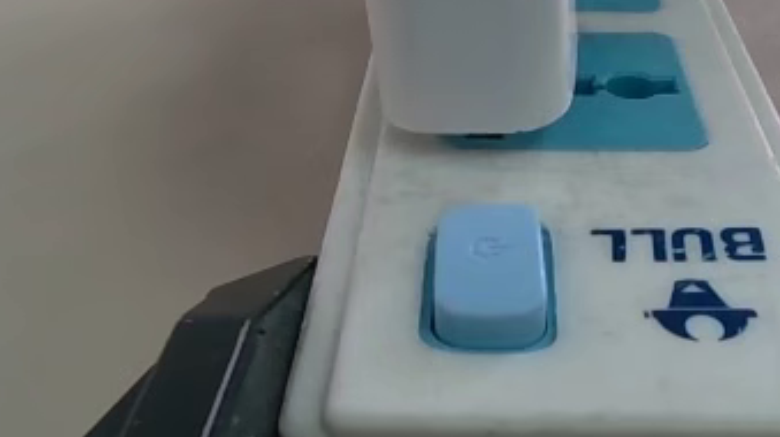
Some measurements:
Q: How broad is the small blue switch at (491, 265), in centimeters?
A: 1.1
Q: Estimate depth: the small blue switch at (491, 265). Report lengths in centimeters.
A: 8.8
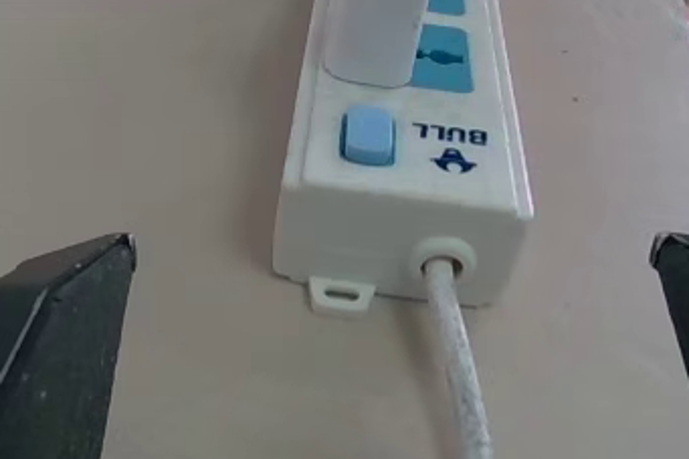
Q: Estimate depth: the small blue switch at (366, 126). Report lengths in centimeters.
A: 18.4
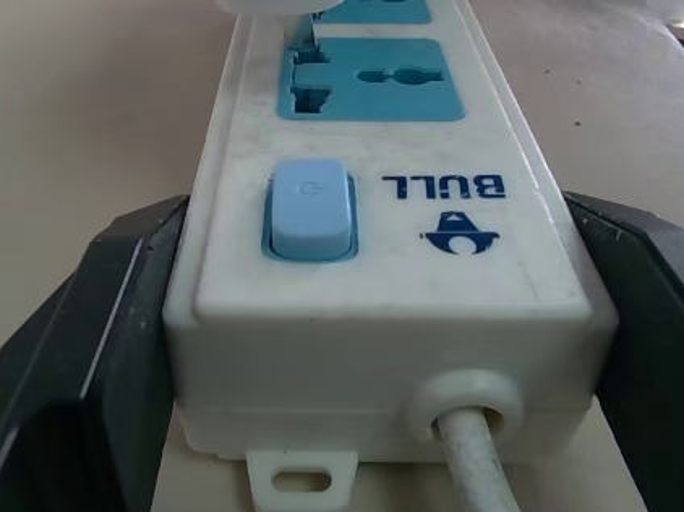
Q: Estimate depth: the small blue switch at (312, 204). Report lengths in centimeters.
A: 8.8
